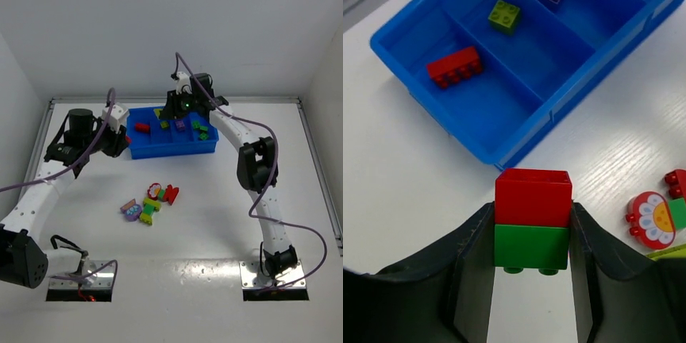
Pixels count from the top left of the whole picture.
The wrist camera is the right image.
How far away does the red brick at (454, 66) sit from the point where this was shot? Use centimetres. 37.2 centimetres from the camera.
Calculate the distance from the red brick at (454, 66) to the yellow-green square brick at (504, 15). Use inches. My estimate is 3.7 inches.
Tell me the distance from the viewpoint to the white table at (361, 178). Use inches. About 15.4 inches.
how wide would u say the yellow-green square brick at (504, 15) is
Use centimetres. 3.5 centimetres
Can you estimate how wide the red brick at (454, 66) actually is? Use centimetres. Just about 3.4 centimetres.
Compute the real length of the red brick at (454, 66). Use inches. Maybe 2.5 inches.
